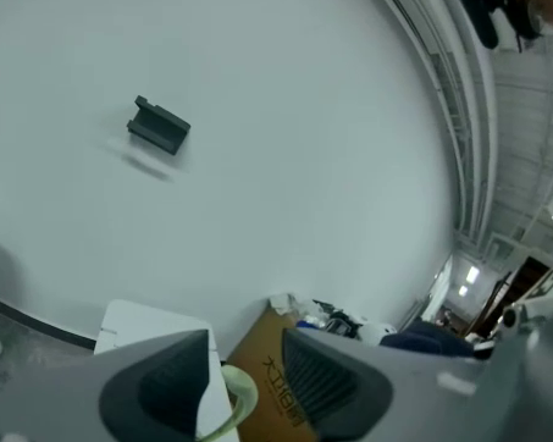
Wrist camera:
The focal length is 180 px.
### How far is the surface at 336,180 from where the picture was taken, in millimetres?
876

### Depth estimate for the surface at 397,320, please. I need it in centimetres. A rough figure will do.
264

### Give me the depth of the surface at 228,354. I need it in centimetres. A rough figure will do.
93

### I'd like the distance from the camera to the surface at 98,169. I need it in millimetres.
421

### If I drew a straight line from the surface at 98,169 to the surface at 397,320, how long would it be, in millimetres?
3914

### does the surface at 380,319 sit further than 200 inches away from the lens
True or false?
False

